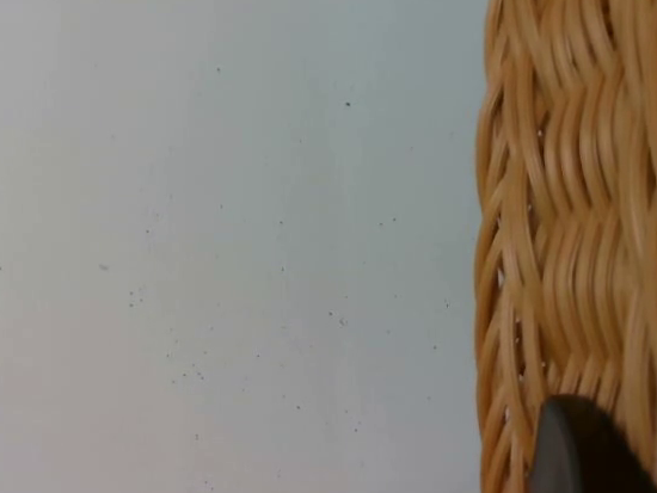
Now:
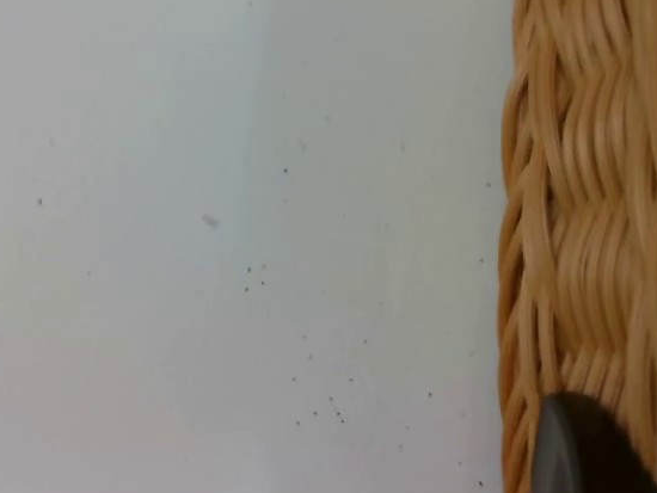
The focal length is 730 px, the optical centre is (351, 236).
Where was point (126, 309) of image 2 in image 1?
[48, 333]
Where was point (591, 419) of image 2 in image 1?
on the gripper
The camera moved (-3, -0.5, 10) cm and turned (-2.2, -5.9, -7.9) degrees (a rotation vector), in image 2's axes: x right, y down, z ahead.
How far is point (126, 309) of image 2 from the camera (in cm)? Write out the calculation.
Match in image 1: (48, 333)
Lens distortion: small
With the camera's turn undone = (48, 333) rotated by (2.2, 5.9, 7.9) degrees = (125, 266)
Parallax in y = 266 - 309 = -43 px
Pixels from centre = 266 - 236 = 30 px
Depth = (focal length * move down - pixels from centre * move ahead) / parallax = (730 * (-0.5) - 30 * 10) / (-43) = (-365 - 300) / (-43) = -665 / (-43) = 15.5 cm
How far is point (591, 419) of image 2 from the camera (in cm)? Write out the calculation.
Match in image 1: it moves with the camera, so can't triangulate
Depth by eye ~ 10.6 cm
